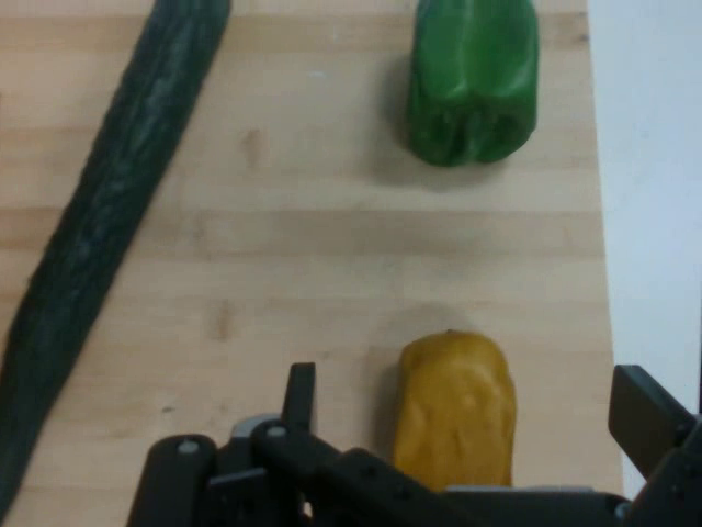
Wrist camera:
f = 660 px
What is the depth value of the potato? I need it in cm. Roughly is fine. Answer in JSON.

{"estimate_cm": 27}

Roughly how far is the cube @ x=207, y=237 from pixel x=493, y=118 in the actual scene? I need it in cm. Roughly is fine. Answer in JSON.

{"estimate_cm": null}

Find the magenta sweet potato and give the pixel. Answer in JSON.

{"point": null}

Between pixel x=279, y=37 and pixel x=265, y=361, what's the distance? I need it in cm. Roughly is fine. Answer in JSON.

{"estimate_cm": 18}

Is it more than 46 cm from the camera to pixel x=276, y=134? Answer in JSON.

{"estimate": false}

